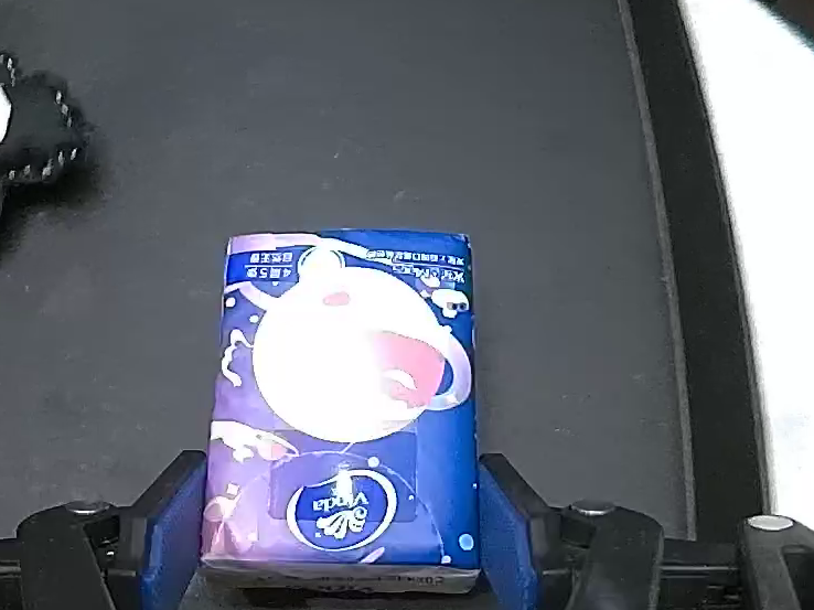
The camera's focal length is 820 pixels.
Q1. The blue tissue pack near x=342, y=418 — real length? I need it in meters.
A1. 0.066 m.

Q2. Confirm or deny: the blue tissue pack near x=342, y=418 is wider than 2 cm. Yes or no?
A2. Yes.

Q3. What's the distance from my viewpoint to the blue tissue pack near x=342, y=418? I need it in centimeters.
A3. 13.7 cm.

